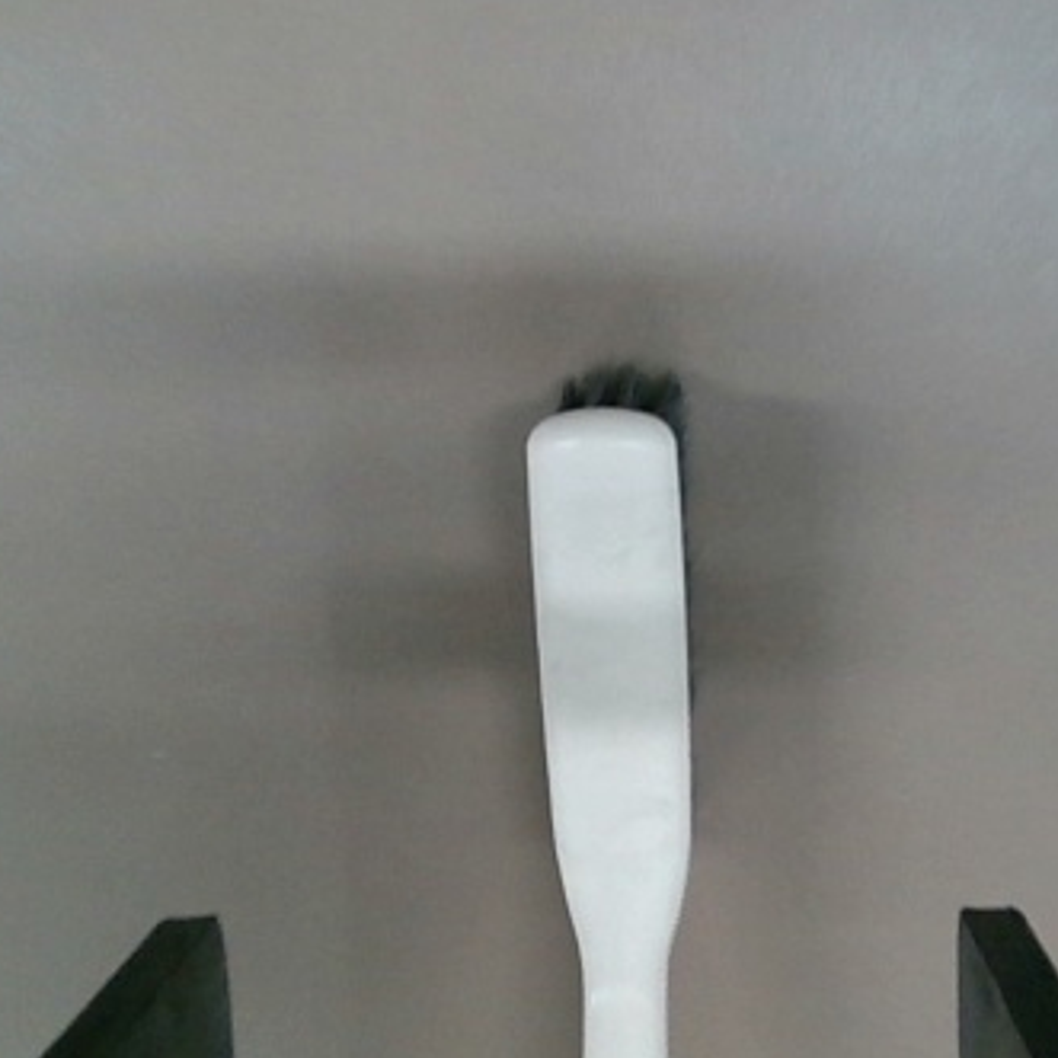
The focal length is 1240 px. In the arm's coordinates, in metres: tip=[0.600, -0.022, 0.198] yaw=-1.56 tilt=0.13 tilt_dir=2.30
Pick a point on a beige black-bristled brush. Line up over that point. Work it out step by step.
Beige black-bristled brush: pixel (612, 669)
Going straight down, the gripper lands at: (686, 597)
Offset right in the image: about -0.018 m
Offset up in the image: about -0.018 m
Image right, in the arm's axes = (cos(yaw), sin(yaw)) = (cos(-1.56), sin(-1.56)) = (0.011, -1.000)
Image up, in the arm's axes = (-sin(yaw), cos(yaw)) = (1.000, 0.011)
Move = offset right * image right + offset up * image up = -0.018 * (0.011, -1.000) + (-0.018) * (1.000, 0.011) = (-0.018, 0.018) m
New position = tip + move = (0.600, -0.022) + (-0.018, 0.018) = (0.582, -0.004) m
Distance to move = sqrt((-0.018)^2 + 0.018^2) = 0.025 m
Already lined up (within 0.02 m)? 0.025 >= 0.02, so no
